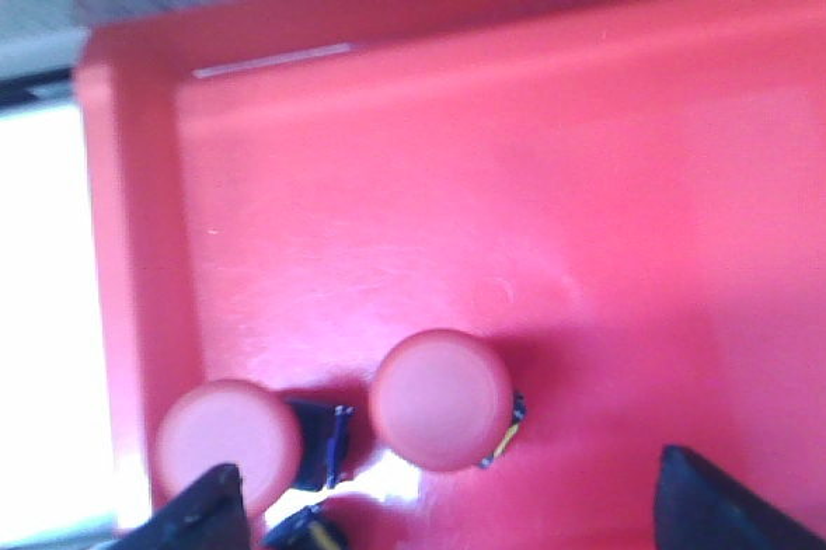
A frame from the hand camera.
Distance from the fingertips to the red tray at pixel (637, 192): 177 mm.
